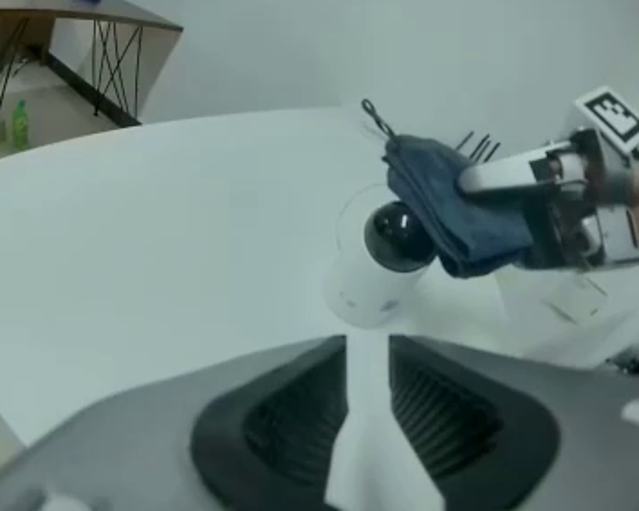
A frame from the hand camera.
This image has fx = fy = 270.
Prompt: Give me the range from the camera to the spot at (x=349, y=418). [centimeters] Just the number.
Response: 18.2

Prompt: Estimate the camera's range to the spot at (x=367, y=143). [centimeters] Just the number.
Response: 73.5

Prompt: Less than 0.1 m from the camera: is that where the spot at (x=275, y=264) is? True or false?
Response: False

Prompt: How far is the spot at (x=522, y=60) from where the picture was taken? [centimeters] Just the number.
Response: 67.6

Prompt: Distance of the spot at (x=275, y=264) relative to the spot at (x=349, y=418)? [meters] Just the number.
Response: 0.143

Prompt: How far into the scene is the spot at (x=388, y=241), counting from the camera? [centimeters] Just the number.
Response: 20.3

